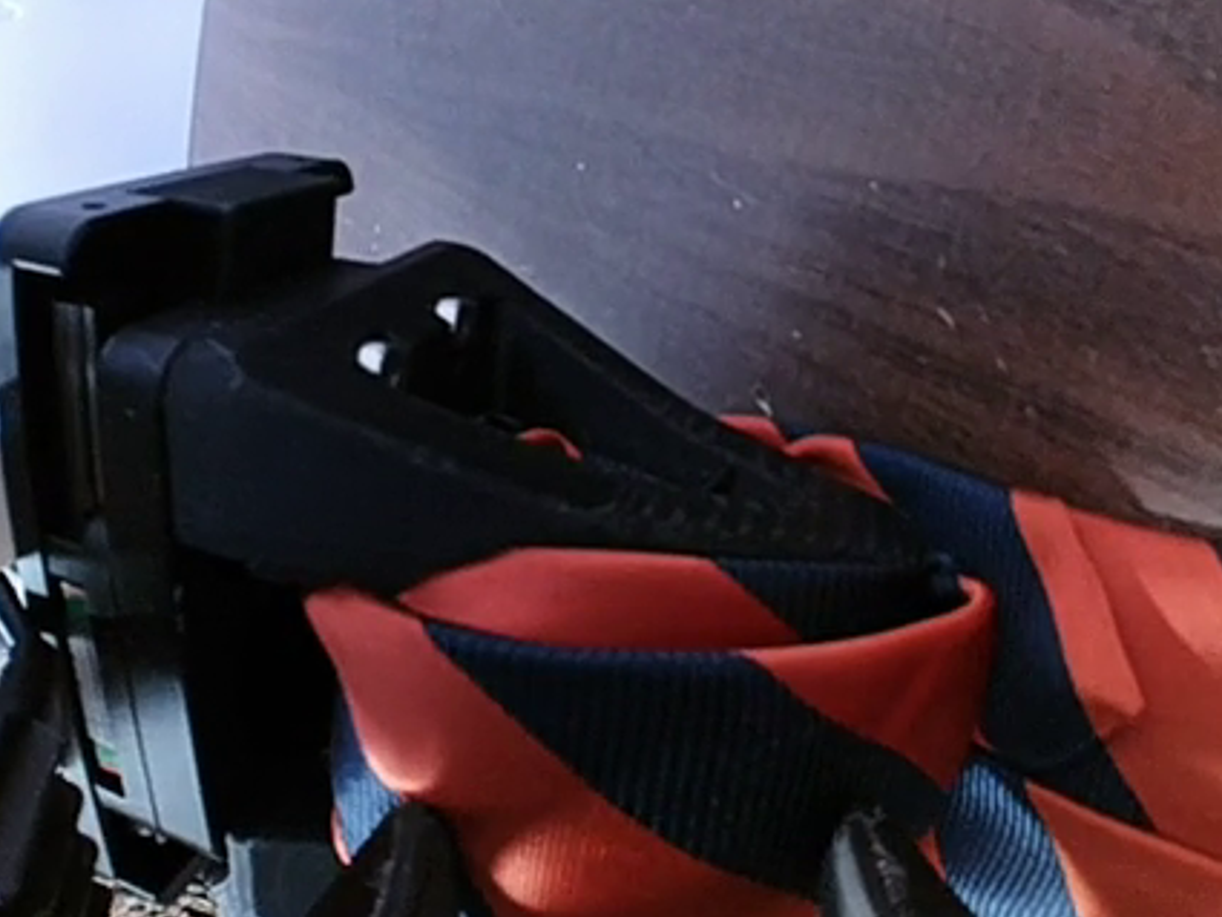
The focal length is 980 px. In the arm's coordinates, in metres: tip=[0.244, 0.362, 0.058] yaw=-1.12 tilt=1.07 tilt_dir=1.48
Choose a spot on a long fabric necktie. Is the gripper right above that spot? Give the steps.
Long fabric necktie: pixel (1217, 777)
Spot straight below the gripper: (636, 846)
Offset right in the image ≈ 0.045 m
Offset up in the image ≈ 0.007 m
Image right, in the arm's axes = (cos(yaw), sin(yaw)) = (cos(-1.12), sin(-1.12)) = (0.436, -0.900)
Image up, in the arm's axes = (-sin(yaw), cos(yaw)) = (0.900, 0.436)
Move = offset right × image right + offset up × image up = 0.045 × (0.436, -0.900) + 0.007 × (0.900, 0.436) = (0.026, -0.037) m
Goal = tip + move = (0.244, 0.362) + (0.026, -0.037) = (0.270, 0.325) m
Distance to move = √(0.026² + (-0.037)²) = 0.045 m
Lined up (within 0.02 m)? 0.045 ≥ 0.02, so no
